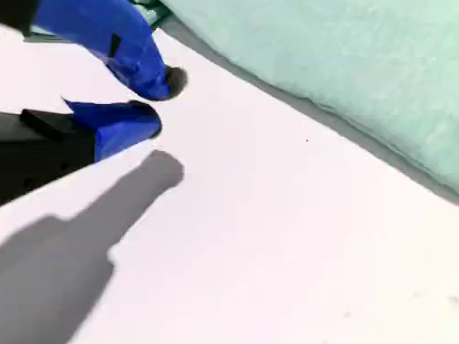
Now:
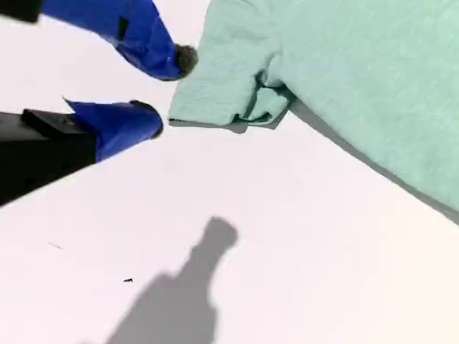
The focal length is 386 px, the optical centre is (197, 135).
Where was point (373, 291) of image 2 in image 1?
[211, 159]
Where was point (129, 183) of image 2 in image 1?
[11, 94]
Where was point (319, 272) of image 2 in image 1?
[172, 150]
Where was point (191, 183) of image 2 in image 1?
[75, 92]
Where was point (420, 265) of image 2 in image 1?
[251, 139]
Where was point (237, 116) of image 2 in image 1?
hidden
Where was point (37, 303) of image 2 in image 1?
out of view
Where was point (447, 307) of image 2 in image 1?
[263, 163]
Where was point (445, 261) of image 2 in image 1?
[269, 135]
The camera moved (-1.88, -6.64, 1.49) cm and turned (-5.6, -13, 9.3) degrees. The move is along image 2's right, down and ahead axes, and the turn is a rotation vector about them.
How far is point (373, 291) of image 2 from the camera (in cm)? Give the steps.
In image 1: (211, 159)
Lens distortion: too large to triangulate
Depth by eye: about 13.4 cm
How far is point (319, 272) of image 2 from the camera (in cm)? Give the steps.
In image 1: (172, 150)
Lens distortion: too large to triangulate
Depth by eye: about 14.7 cm
